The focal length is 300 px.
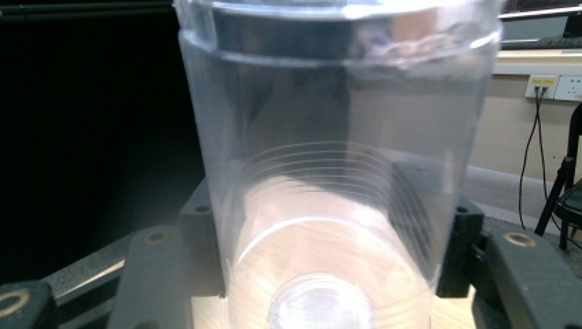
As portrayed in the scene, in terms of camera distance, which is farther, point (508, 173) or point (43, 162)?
point (508, 173)

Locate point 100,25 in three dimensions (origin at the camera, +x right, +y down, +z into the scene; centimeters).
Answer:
(-62.7, -46.0, 97.9)

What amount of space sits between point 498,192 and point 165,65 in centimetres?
153.4

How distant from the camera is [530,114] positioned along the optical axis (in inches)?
46.11

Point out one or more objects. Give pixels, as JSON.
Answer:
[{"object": "top cup", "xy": [336, 170]}]

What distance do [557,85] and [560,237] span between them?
587mm

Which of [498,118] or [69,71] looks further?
[498,118]

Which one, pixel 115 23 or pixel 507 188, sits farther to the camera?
pixel 507 188

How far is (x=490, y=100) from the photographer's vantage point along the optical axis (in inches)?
49.26

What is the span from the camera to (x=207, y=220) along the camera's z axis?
0.072 metres

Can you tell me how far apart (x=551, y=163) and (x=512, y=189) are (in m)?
0.186

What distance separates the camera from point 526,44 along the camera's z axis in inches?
49.86

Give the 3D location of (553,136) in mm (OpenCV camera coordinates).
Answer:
(1004, -106, 1129)

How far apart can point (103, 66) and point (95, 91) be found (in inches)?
3.50

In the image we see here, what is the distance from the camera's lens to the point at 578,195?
85.5cm

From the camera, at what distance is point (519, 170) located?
4.146ft

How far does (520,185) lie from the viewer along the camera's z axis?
4.156ft

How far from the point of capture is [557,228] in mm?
1215
